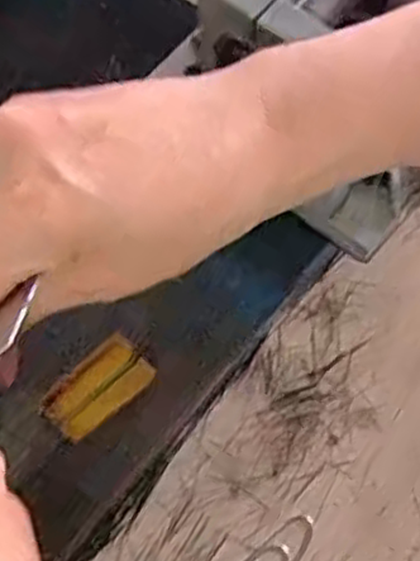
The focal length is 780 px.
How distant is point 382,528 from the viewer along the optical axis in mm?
403

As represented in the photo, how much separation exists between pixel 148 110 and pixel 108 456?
22.5cm

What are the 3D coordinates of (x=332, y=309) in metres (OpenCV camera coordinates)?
(0.071, 0.017, 0.452)

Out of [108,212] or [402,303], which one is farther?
[402,303]

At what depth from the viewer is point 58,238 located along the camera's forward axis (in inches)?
8.68

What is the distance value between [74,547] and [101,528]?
0.67 inches

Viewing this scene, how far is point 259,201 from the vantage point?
0.804 ft

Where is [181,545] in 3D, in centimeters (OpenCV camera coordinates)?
(-1.5, 13.9, 40.5)

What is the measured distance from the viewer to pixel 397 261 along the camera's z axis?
45.5 cm

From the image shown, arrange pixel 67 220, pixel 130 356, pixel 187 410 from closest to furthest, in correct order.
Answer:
pixel 67 220 → pixel 130 356 → pixel 187 410

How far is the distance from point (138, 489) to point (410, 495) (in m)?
0.15

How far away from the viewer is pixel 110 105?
0.778 ft

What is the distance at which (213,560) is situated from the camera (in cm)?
40.1

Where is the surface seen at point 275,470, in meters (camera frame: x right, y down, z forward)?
(0.035, 0.104, 0.419)

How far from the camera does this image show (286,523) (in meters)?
0.41

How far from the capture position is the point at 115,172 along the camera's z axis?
22.5 centimetres

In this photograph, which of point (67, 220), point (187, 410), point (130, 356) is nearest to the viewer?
point (67, 220)

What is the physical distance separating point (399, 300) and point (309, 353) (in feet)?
0.20

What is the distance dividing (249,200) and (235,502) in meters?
0.22

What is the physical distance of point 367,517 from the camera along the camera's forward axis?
15.98 inches

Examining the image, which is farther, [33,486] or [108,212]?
[33,486]

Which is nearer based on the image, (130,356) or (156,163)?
(156,163)
